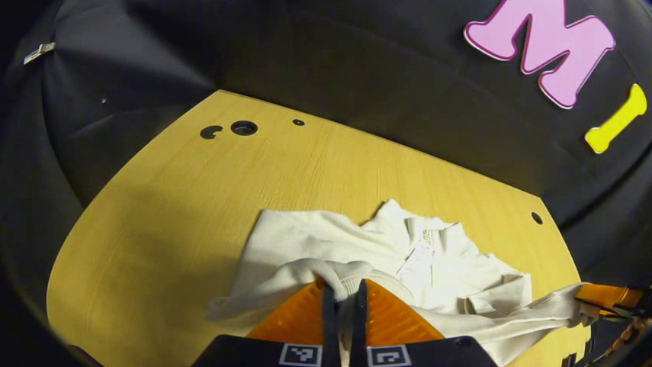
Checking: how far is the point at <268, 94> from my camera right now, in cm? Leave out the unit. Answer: 50.8
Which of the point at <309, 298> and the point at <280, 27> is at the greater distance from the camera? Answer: point at <280, 27>
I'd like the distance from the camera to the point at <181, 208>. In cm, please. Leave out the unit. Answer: 29.0
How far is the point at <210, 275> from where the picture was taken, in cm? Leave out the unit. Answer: 23.9
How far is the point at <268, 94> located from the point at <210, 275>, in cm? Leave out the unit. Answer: 43.7
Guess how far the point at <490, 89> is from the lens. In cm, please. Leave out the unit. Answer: 36.1
